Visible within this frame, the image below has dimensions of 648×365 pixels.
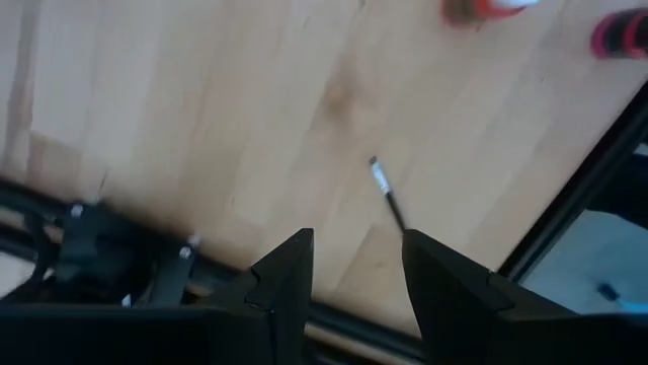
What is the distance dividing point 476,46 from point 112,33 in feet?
0.969

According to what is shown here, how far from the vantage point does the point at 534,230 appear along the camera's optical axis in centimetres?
31.9

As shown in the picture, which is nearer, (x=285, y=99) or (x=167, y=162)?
(x=285, y=99)

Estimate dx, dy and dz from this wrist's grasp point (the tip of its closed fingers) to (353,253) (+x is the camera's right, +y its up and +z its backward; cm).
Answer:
(1.7, -5.0, -22.5)

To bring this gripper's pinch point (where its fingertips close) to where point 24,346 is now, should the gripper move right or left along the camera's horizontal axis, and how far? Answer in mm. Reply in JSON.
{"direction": "left", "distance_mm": 44}

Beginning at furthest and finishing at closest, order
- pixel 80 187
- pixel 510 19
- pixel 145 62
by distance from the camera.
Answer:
1. pixel 80 187
2. pixel 145 62
3. pixel 510 19

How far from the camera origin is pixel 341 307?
0.360 m

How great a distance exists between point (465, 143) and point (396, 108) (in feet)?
0.226

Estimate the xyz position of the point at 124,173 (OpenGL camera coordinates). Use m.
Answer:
(-0.195, 0.012, -0.313)

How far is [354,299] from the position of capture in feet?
1.167

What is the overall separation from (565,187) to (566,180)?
0.010 m

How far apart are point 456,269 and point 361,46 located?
0.228 metres

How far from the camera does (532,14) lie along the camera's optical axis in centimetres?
24.8

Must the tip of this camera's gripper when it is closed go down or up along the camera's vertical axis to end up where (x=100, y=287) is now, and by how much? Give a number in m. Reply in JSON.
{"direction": "down", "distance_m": 0.066}

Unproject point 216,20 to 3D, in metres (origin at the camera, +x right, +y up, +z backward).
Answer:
(-0.088, 0.132, -0.260)

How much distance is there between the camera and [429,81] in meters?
0.270

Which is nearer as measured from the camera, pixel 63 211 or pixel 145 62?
pixel 145 62

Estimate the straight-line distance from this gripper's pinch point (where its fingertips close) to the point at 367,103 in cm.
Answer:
19.2

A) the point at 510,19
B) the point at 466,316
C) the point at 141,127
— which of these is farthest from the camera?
the point at 141,127

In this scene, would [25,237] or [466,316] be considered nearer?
[466,316]

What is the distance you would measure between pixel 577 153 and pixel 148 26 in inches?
15.02

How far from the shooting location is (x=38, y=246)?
1.056 ft

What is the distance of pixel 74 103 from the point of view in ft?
0.951

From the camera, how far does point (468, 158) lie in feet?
0.959

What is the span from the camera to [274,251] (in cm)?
8.5

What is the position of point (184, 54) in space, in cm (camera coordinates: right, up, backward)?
(-11.8, 10.9, -27.0)

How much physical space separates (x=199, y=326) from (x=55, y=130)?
362 millimetres
